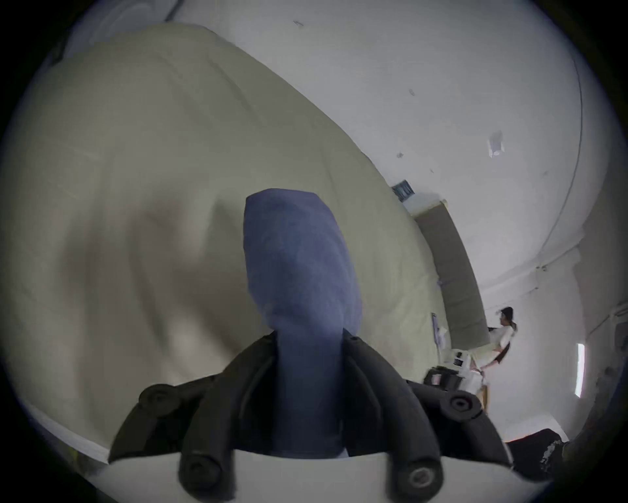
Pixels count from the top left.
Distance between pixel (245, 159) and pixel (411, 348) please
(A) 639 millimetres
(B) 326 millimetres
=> (A)
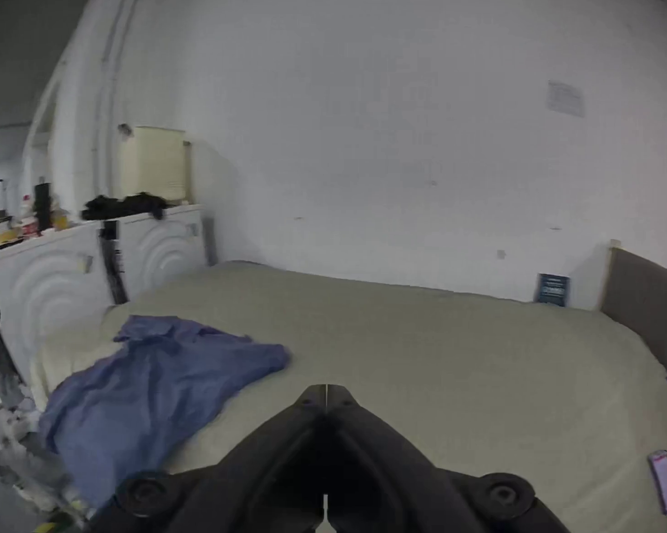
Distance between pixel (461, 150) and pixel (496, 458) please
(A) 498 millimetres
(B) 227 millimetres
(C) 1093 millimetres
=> (C)
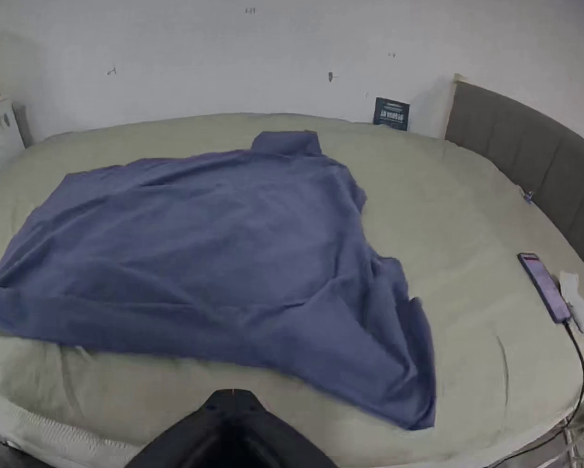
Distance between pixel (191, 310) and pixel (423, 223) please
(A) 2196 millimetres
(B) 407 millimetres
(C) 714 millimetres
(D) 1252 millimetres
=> (B)
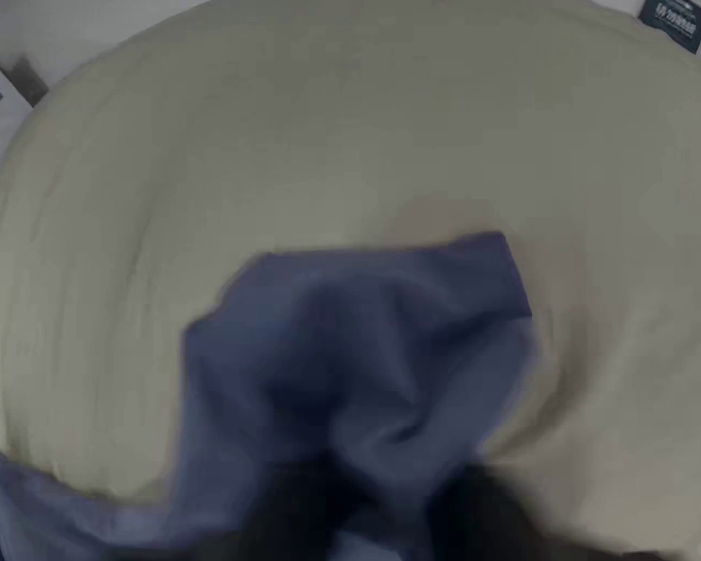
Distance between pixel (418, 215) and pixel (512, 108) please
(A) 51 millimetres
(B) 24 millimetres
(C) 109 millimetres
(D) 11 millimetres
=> (C)
